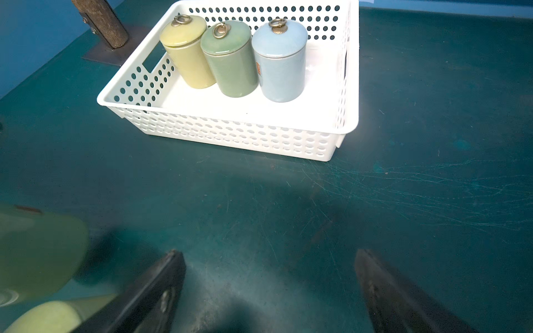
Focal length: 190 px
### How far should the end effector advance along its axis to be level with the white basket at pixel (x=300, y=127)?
5.5 in

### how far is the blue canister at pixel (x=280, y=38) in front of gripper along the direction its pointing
9.5 in

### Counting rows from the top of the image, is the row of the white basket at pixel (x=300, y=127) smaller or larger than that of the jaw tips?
smaller

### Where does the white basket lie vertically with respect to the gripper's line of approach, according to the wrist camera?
up: 0.9 in

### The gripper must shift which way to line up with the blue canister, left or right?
right

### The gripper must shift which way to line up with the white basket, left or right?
right

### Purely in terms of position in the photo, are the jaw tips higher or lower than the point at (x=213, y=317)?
higher

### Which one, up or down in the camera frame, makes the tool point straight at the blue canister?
up

